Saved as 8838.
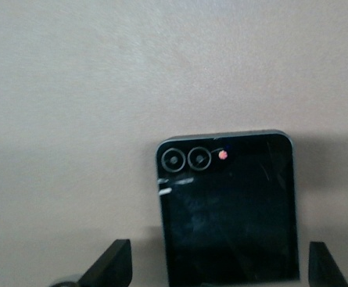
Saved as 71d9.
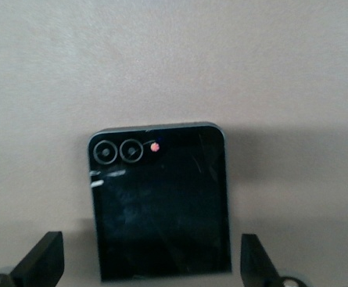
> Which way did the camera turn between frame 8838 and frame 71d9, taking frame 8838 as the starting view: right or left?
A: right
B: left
A
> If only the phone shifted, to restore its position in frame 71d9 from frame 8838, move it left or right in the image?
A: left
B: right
A
